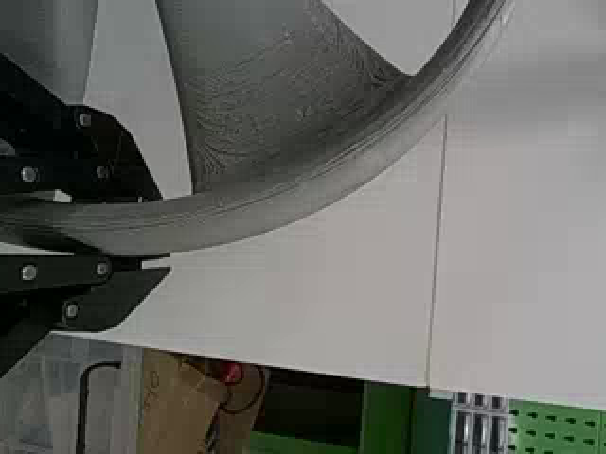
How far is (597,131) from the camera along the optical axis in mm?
320

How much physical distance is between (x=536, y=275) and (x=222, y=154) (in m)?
0.300

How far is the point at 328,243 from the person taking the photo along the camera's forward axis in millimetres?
376

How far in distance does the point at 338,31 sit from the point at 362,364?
0.968 feet

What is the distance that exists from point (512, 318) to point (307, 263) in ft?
0.602

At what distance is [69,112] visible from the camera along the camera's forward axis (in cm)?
11.3

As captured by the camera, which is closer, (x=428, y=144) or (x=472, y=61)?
(x=472, y=61)

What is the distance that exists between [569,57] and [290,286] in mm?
315

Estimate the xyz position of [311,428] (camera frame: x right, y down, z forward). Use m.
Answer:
(0.026, 0.576, 1.158)

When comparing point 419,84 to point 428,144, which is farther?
point 428,144

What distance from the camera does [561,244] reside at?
1.058 ft

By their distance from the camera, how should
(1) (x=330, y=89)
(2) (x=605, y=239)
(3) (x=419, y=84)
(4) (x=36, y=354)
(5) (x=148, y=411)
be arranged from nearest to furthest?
(3) (x=419, y=84)
(1) (x=330, y=89)
(2) (x=605, y=239)
(5) (x=148, y=411)
(4) (x=36, y=354)

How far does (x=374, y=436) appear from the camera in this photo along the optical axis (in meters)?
0.484

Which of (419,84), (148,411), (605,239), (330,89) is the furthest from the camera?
(148,411)

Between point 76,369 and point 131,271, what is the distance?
813 millimetres

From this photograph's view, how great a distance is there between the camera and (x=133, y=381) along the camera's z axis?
76.3 centimetres

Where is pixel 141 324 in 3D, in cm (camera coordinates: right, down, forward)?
(-16.2, 9.8, 42.2)

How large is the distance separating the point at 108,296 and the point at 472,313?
300 millimetres

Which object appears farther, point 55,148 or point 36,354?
point 36,354

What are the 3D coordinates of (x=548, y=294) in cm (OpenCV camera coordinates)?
(20.4, 5.6, 32.3)

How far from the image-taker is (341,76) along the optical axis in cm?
13.4

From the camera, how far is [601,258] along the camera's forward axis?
31.4 centimetres

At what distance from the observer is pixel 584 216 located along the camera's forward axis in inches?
12.56
